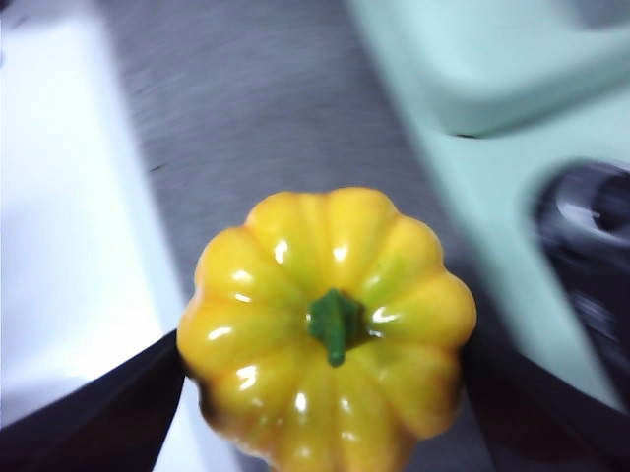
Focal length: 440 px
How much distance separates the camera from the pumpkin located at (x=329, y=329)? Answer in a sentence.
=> It's roughly 9.9 centimeters from the lens.
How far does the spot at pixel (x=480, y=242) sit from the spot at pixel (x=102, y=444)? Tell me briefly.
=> About 15.1 centimeters.
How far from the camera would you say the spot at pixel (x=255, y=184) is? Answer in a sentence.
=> I'd estimate 26.2 centimeters.
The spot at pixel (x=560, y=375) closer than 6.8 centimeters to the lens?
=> no
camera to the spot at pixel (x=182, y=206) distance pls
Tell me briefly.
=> 26.5 centimeters.
